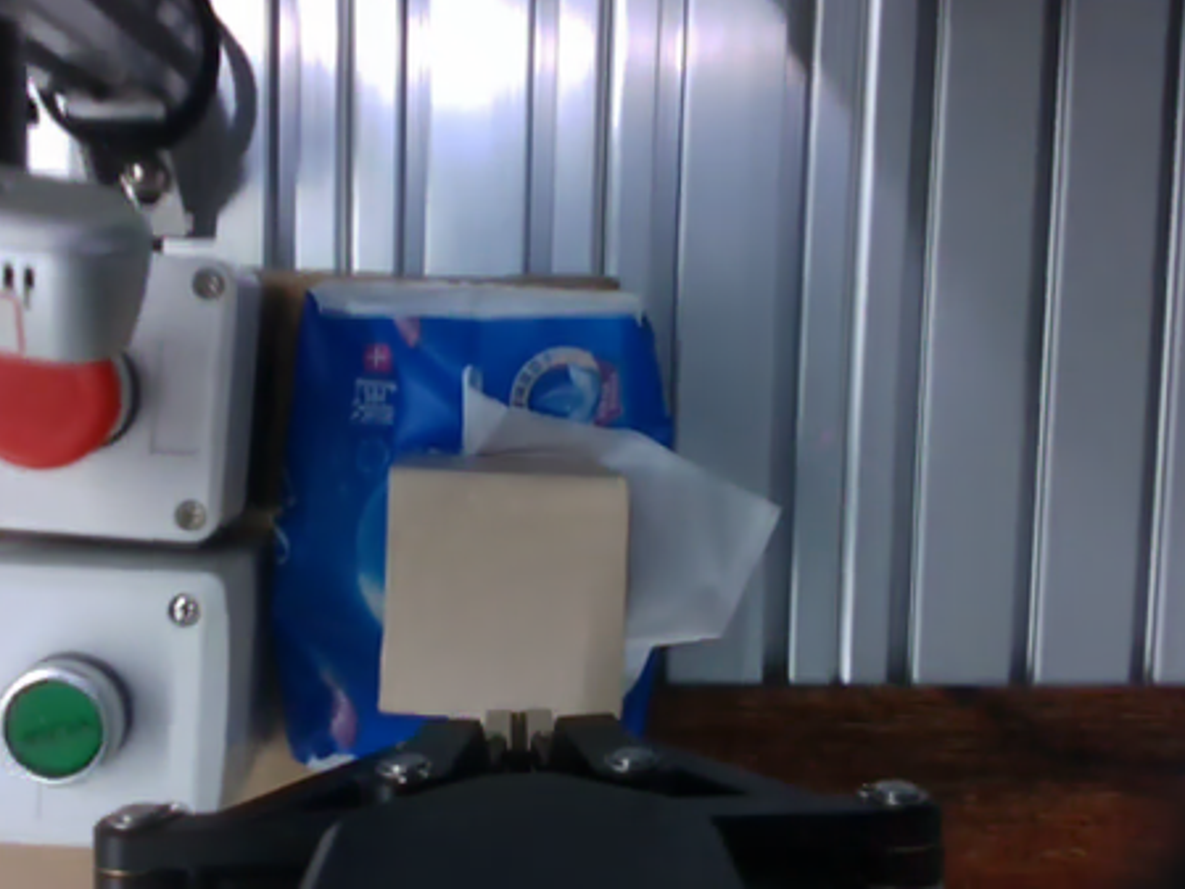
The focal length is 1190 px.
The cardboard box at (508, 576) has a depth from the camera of 28.5 centimeters.
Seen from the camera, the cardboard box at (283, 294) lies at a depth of 35.5 centimeters.
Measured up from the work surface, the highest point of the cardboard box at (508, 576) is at 9.3 centimeters.
